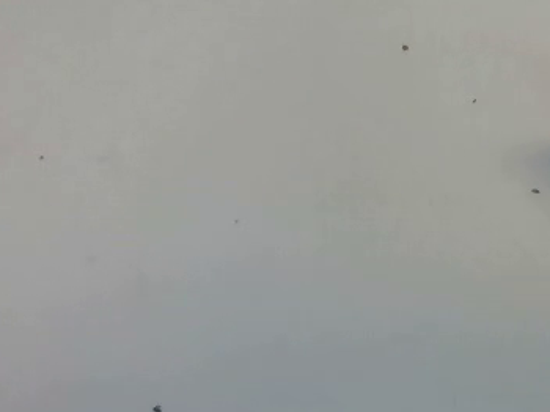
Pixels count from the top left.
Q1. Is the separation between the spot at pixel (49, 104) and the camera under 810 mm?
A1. yes

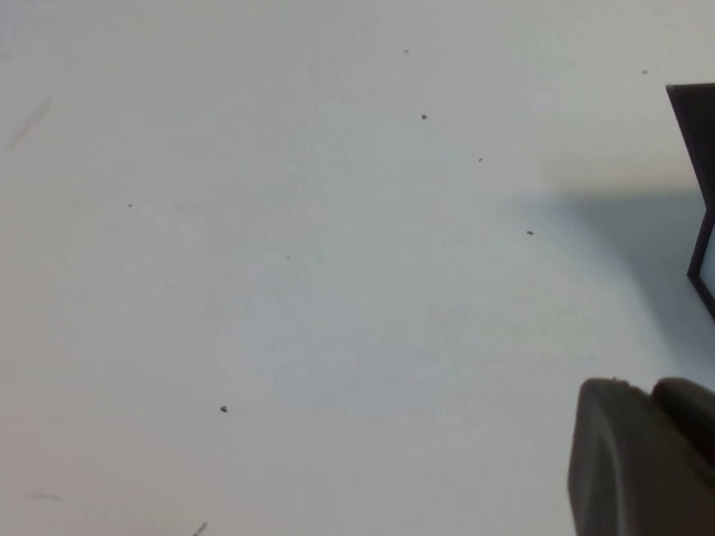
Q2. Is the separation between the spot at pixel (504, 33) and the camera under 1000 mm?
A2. yes

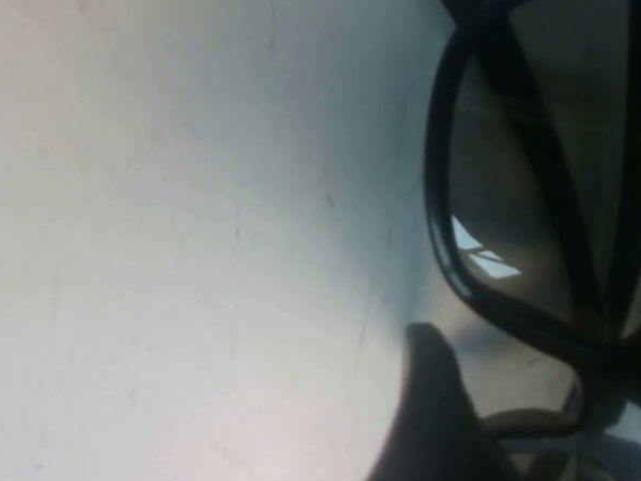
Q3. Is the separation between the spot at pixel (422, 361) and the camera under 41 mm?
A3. no

